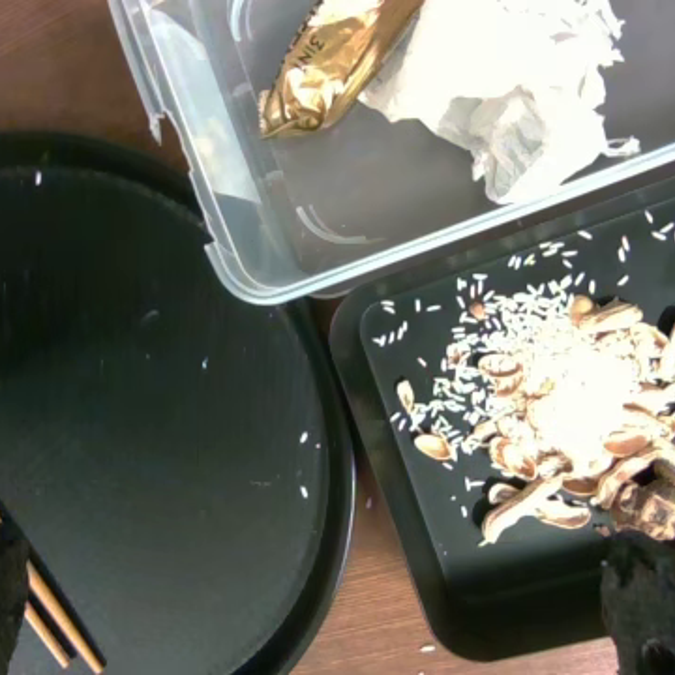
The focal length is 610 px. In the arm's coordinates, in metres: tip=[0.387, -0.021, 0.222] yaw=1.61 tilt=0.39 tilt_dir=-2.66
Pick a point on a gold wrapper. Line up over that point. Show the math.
Gold wrapper: pixel (347, 36)
Where the gripper would land: (390, 371)
Error right in the image ≈ -0.020 m
Error up in the image ≈ 0.159 m
Image right, in the arm's axes = (cos(yaw), sin(yaw)) = (cos(1.61), sin(1.61)) = (-0.039, 0.999)
Image up, in the arm's axes = (-sin(yaw), cos(yaw)) = (-0.999, -0.039)
Move = error right * image right + error up * image up = -0.020 * (-0.039, 0.999) + 0.159 * (-0.999, -0.039) = (-0.158, -0.026) m
New position = tip + move = (0.387, -0.021) + (-0.158, -0.026) = (0.229, -0.047) m
Distance to move = sqrt((-0.158)^2 + (-0.026)^2) = 0.160 m
Lined up before moving (within 0.02 m)? 0.160 >= 0.02, so no
